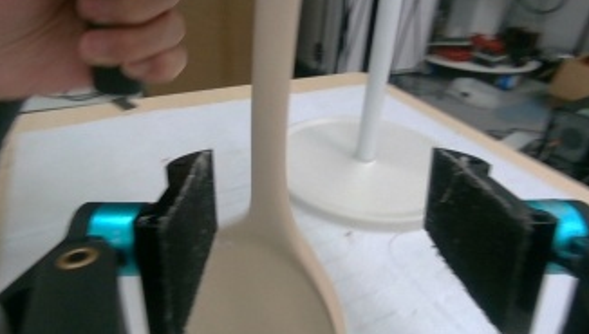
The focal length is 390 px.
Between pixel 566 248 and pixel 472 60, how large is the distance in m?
3.020

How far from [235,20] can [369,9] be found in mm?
681

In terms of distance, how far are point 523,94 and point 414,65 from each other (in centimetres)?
81.2

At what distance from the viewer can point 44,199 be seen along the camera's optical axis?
1.134 ft

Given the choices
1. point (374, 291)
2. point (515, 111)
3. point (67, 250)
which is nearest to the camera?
point (67, 250)

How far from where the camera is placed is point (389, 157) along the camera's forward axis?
429 millimetres

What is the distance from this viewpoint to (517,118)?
2308 mm

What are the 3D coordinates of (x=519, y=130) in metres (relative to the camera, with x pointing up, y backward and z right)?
(0.195, -2.143, 1.209)

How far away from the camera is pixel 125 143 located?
1.446ft

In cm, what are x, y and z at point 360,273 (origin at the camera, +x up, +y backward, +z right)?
(-8.0, -29.7, 4.9)

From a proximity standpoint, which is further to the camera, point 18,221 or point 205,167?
point 18,221

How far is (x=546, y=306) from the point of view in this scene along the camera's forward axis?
0.284 metres

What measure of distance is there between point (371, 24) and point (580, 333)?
1.453 metres

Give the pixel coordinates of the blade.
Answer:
[261,309]

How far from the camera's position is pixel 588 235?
72 mm

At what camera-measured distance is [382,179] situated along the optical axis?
1.282 feet

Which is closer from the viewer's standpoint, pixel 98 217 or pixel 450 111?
pixel 98 217

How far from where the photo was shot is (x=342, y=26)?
1345 millimetres
